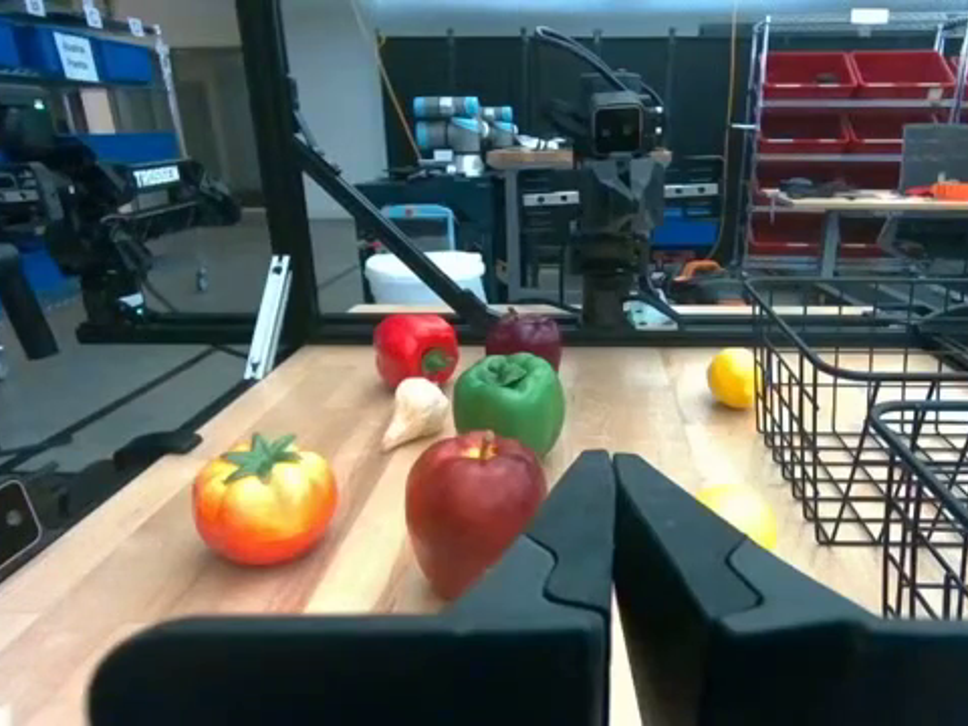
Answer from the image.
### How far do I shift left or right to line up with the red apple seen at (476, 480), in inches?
2 inches to the left

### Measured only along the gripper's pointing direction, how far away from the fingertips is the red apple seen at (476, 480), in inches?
about 7 inches

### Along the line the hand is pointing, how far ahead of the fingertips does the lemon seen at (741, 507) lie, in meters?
about 0.21 meters

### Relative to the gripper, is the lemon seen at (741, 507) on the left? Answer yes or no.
no

